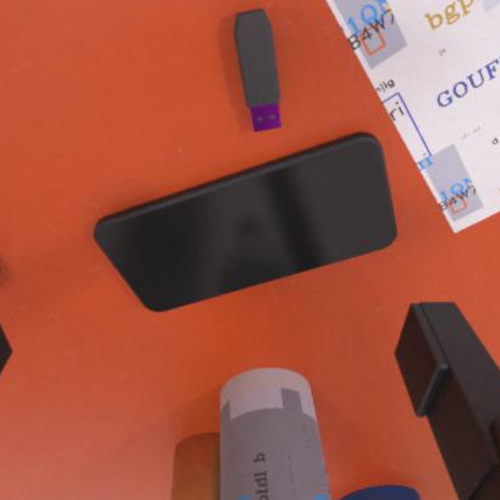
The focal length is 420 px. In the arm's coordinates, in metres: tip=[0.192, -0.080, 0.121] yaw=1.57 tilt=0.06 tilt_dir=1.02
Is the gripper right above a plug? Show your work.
Plug: at (258, 67)
Where the gripper would land: (208, 141)
Gap right in the image ≈ 0.021 m
Gap up in the image ≈ 0.035 m
Image right, in the arm's axes = (cos(yaw), sin(yaw)) = (cos(1.57), sin(1.57)) = (0.001, 1.000)
Image up, in the arm's axes = (-sin(yaw), cos(yaw)) = (-1.000, 0.001)
Move = gap right × image right + gap up × image up = 0.021 × (0.001, 1.000) + 0.035 × (-1.000, 0.001) = (-0.035, 0.021) m
New position = tip + move = (0.192, -0.080) + (-0.035, 0.021) = (0.157, -0.059) m
Length of the move = √((-0.035)² + 0.021²) = 0.041 m
Lined up (within 0.02 m)? 0.041 ≥ 0.02, so no
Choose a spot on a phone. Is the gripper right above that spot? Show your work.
Phone: at (254, 225)
Where the gripper would land: (208, 141)
Gap right in the image ≈ 0.021 m
Gap up in the image ≈ -0.043 m
Image right, in the arm's axes = (cos(yaw), sin(yaw)) = (cos(1.57), sin(1.57)) = (0.001, 1.000)
Image up, in the arm's axes = (-sin(yaw), cos(yaw)) = (-1.000, 0.001)
Move = gap right × image right + gap up × image up = 0.021 × (0.001, 1.000) + (-0.043) × (-1.000, 0.001) = (0.043, 0.021) m
New position = tip + move = (0.192, -0.080) + (0.043, 0.021) = (0.235, -0.059) m
Length of the move = √(0.043² + 0.021²) = 0.048 m
Lined up (within 0.02 m)? 0.048 ≥ 0.02, so no
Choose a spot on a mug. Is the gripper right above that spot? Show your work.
Mug: at (196, 494)
Where the gripper would land: (208, 141)
Gap right in the image ≈ -0.021 m
Gap up in the image ≈ -0.264 m
Image right, in the arm's axes = (cos(yaw), sin(yaw)) = (cos(1.57), sin(1.57)) = (0.001, 1.000)
Image up, in the arm's axes = (-sin(yaw), cos(yaw)) = (-1.000, 0.001)
Move = gap right × image right + gap up × image up = -0.021 × (0.001, 1.000) + (-0.264) × (-1.000, 0.001) = (0.264, -0.021) m
New position = tip + move = (0.192, -0.080) + (0.264, -0.021) = (0.456, -0.101) m
Length of the move = √(0.264² + (-0.021)²) = 0.265 m
Lined up (within 0.02 m)? 0.265 ≥ 0.02, so no
